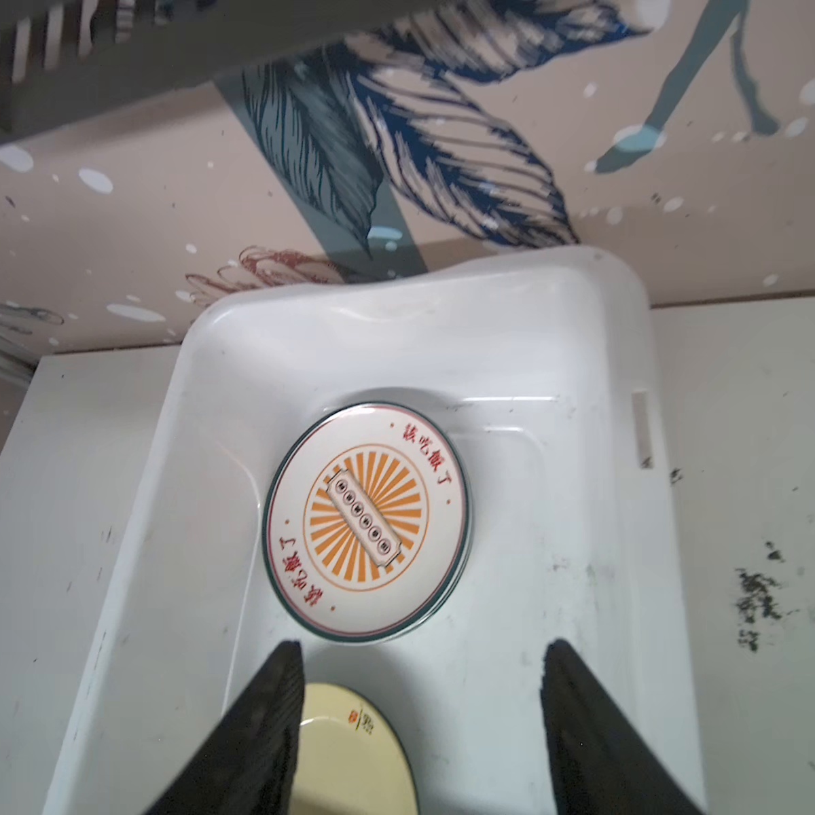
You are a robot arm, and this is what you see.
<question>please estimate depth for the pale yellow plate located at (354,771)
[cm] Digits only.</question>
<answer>33</answer>
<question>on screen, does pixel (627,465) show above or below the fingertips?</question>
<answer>above</answer>
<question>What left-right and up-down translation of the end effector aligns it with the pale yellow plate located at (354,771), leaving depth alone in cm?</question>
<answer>5 left, 28 down</answer>
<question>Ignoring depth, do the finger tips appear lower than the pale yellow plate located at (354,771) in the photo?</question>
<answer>no</answer>
